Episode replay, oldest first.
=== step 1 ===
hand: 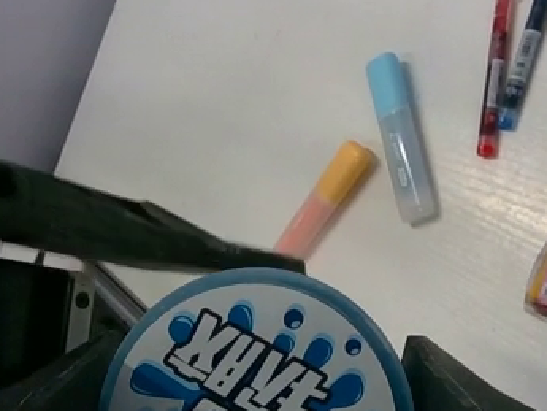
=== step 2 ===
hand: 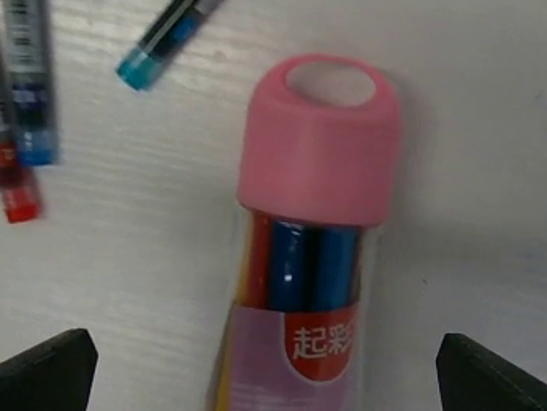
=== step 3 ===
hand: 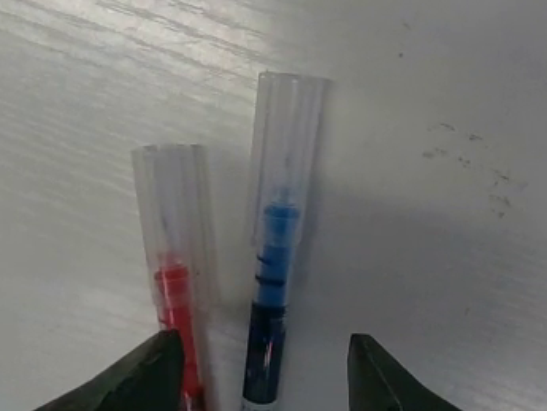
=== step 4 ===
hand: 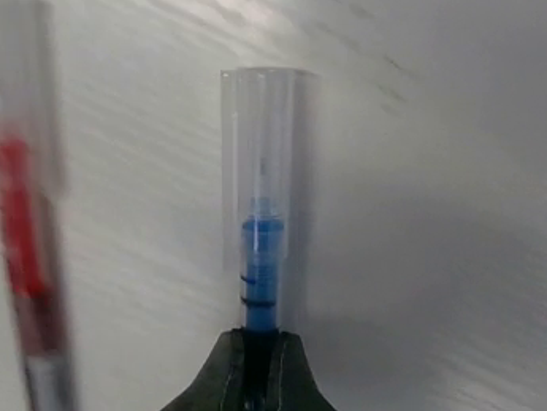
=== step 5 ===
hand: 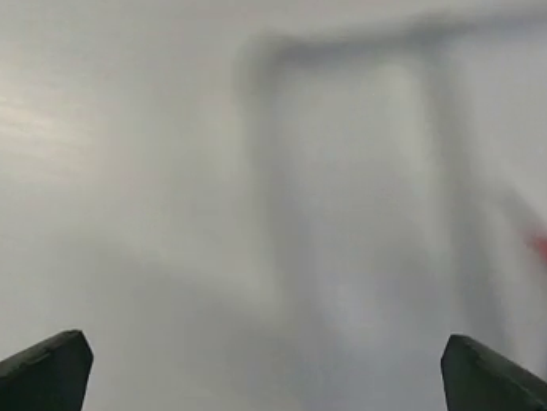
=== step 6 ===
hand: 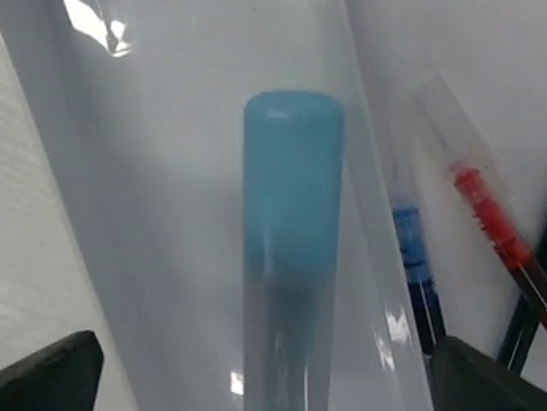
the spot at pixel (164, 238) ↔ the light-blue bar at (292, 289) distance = 45 millimetres
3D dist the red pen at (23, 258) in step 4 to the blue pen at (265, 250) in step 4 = 60 millimetres
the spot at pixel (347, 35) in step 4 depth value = 131 millimetres
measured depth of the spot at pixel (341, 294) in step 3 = 159 millimetres
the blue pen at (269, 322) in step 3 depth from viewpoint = 156 millimetres
